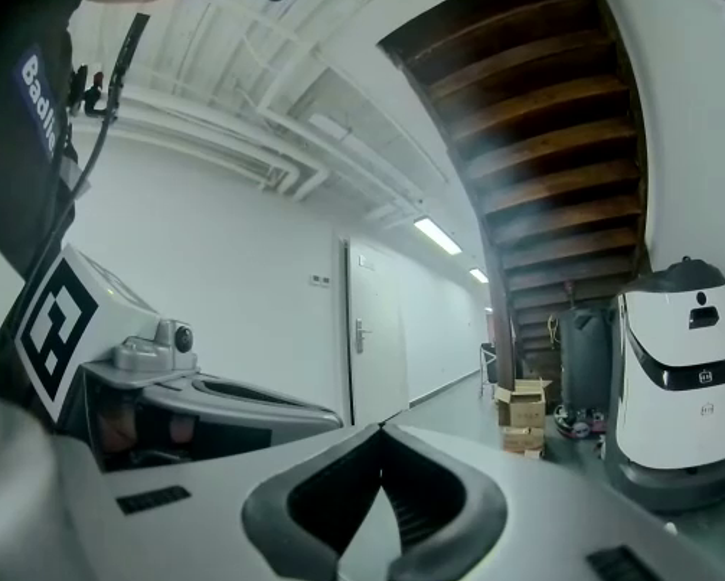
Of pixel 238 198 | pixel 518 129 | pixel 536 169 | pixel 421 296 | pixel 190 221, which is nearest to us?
pixel 518 129

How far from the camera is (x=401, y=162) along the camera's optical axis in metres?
1.941

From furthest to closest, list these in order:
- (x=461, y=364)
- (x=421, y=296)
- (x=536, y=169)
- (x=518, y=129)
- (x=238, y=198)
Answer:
(x=461, y=364), (x=421, y=296), (x=238, y=198), (x=536, y=169), (x=518, y=129)

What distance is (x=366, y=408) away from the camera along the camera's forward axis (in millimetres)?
1969

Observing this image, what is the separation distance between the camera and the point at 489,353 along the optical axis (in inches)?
107.04

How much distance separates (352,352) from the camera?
1.995 meters

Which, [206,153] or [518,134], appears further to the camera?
[206,153]

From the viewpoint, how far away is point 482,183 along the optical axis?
131.6cm

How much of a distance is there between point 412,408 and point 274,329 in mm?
2012

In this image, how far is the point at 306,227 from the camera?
1.967 metres

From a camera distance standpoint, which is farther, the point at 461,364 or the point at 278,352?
the point at 461,364

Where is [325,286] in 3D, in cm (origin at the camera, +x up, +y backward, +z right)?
(4.2, -198.3, -34.2)

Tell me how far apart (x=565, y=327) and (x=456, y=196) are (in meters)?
1.841

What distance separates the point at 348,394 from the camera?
189.0 cm

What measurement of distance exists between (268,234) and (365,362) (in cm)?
146.1

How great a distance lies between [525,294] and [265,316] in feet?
7.670

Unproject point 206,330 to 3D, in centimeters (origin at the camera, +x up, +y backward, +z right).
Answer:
(-23.8, -125.2, -101.4)

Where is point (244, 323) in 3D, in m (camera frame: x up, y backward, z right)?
(-0.217, -1.433, -0.832)

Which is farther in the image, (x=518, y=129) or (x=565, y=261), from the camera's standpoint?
(x=565, y=261)

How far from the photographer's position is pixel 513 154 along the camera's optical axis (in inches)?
42.61

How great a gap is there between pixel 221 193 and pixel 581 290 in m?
3.095

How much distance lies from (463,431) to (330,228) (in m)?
2.336

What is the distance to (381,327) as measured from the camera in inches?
92.75
